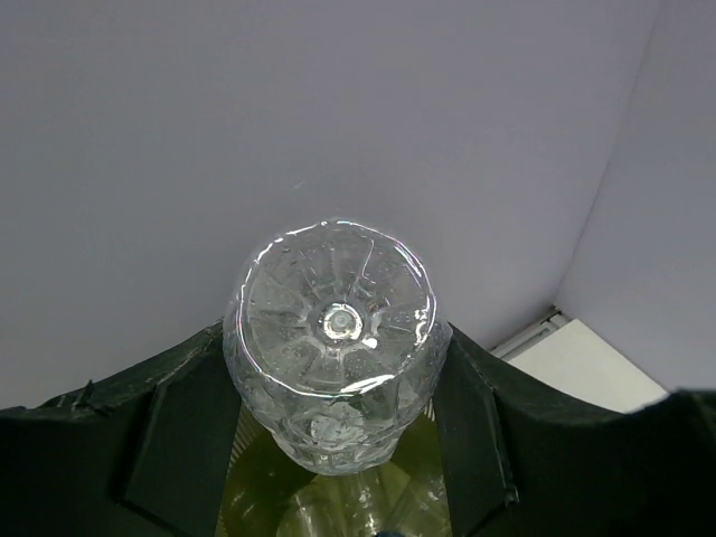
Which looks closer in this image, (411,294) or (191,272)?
(411,294)

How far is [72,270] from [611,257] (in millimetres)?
686

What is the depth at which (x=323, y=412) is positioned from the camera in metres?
0.119

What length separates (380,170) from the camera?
15.99 inches

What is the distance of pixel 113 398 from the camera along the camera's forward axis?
0.074 meters

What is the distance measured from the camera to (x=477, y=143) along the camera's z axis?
17.68 inches

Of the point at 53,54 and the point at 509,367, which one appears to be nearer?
the point at 509,367

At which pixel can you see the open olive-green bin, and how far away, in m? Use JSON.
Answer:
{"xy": [252, 492], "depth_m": 0.503}

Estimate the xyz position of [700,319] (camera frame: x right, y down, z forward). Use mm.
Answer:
(456, 62, 578)

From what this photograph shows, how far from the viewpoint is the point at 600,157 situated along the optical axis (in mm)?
588

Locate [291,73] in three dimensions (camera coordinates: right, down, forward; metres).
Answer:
(-0.047, -0.140, 0.307)

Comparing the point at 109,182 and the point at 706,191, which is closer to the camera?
the point at 109,182

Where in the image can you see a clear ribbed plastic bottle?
(332, 324)

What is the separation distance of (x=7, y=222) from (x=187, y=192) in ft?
0.363

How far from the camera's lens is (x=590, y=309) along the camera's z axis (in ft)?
2.451

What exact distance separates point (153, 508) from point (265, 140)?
289 mm

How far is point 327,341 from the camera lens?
124 mm

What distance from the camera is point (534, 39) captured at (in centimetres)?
40.1

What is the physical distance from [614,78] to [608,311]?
14.84 inches
